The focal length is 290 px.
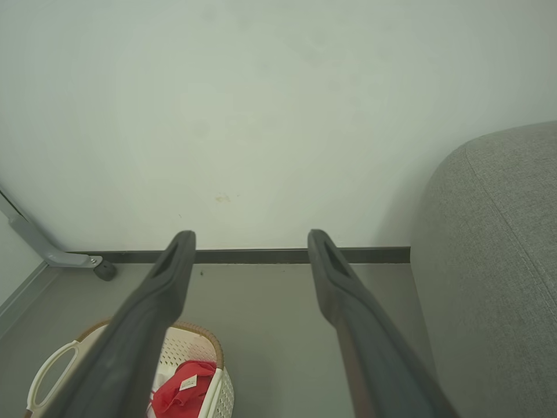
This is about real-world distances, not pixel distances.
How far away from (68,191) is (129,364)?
823mm

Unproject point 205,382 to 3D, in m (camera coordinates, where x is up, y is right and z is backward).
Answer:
(-0.281, -0.118, -0.433)

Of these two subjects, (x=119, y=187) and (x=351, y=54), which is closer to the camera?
(x=351, y=54)

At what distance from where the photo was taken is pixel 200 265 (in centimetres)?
76.1

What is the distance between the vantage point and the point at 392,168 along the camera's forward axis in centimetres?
51.8

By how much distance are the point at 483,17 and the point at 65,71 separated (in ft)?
2.171

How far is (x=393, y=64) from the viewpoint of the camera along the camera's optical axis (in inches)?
16.58

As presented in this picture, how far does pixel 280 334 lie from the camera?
57.0 centimetres

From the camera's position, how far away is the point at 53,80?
525 mm

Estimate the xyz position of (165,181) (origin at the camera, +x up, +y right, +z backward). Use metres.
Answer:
(0.062, -0.251, -0.628)

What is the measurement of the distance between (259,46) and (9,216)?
82.7cm

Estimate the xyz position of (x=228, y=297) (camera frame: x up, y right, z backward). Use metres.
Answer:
(-0.215, -0.121, -0.670)

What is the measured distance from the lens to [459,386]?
282 mm

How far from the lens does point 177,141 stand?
0.561 m

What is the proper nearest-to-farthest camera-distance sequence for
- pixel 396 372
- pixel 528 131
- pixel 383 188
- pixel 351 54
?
pixel 396 372
pixel 528 131
pixel 351 54
pixel 383 188

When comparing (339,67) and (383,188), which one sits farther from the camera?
(383,188)

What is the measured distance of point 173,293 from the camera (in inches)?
3.32

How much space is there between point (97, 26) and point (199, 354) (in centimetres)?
58.3

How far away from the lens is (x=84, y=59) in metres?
0.492

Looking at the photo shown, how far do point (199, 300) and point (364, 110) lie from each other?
1.789ft

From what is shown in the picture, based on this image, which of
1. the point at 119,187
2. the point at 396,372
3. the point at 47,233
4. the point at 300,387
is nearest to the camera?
the point at 396,372

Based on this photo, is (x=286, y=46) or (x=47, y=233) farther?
(x=47, y=233)

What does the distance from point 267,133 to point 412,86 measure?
23.5 cm
